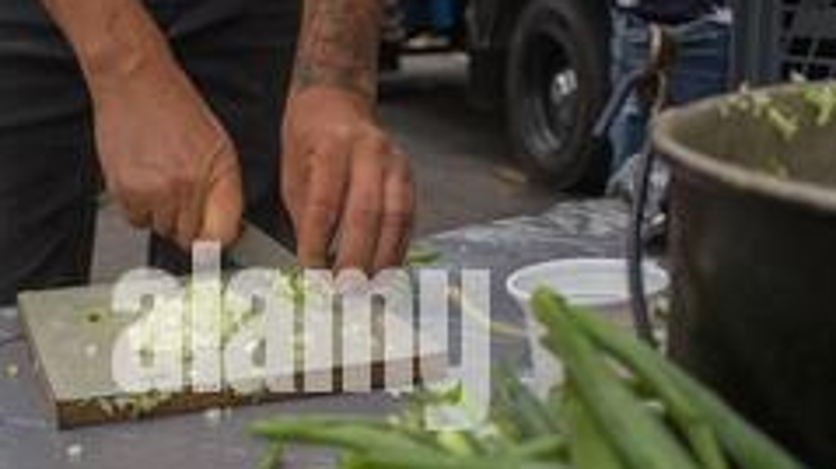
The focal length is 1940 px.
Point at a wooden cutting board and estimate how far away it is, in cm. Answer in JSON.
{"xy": [106, 400], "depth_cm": 128.5}
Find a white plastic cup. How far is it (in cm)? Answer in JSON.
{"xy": [585, 295], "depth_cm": 130.8}
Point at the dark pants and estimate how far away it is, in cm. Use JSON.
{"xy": [43, 110], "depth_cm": 164.7}
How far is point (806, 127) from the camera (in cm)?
102.5
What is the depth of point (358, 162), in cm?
137.5
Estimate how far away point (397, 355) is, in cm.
131.9
